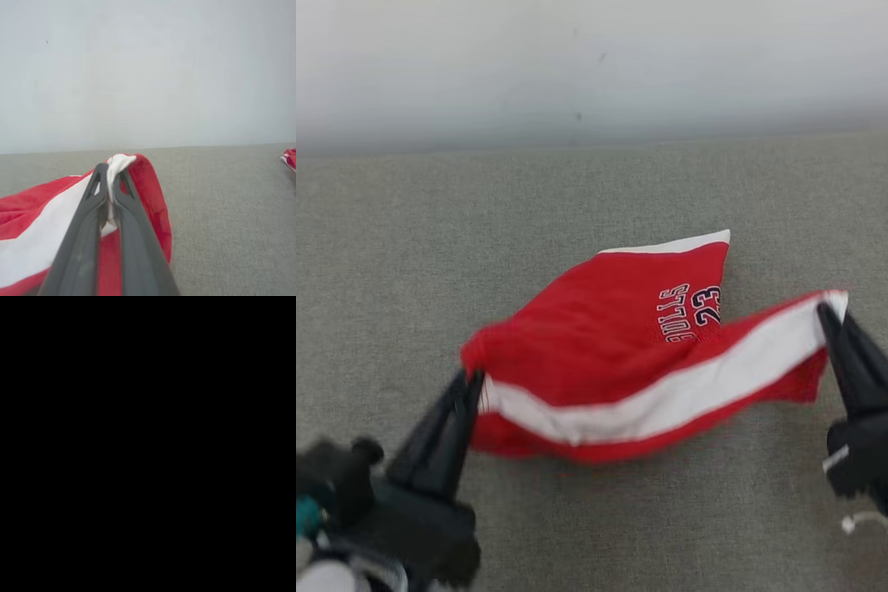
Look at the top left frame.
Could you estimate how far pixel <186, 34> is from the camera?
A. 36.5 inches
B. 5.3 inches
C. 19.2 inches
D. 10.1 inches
C.
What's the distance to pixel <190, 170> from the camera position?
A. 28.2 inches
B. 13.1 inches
B.
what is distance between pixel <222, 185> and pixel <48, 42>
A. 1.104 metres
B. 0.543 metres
B.
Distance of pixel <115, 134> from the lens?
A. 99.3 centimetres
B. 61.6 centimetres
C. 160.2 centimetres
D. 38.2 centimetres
B.
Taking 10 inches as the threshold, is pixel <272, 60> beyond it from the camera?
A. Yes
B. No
A.
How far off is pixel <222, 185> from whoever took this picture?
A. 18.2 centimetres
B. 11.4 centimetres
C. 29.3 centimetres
C.
